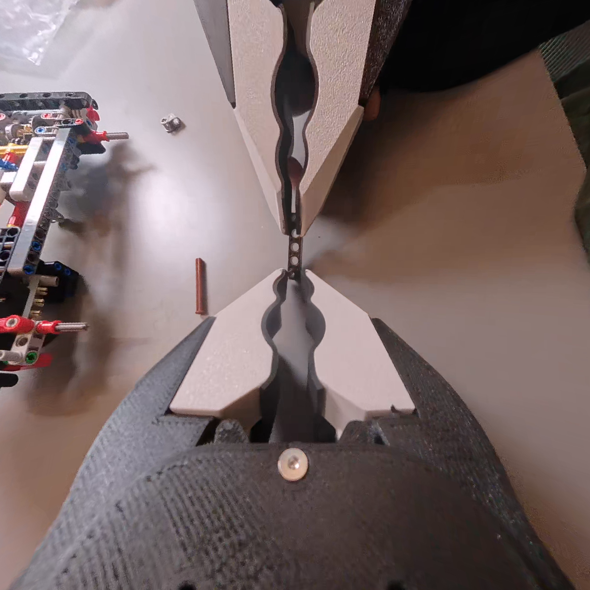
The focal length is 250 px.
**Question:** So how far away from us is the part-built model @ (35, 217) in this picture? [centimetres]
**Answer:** 14.9cm

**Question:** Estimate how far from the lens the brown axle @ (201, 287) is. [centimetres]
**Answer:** 16.6cm

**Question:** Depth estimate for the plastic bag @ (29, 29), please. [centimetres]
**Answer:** 27.9cm

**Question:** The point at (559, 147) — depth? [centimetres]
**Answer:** 15.5cm

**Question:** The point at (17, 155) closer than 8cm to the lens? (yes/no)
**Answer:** no

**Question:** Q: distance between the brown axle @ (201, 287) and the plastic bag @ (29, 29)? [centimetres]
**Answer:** 39.4cm

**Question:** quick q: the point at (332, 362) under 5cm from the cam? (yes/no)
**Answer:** no

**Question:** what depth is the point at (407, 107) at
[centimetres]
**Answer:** 18.3cm

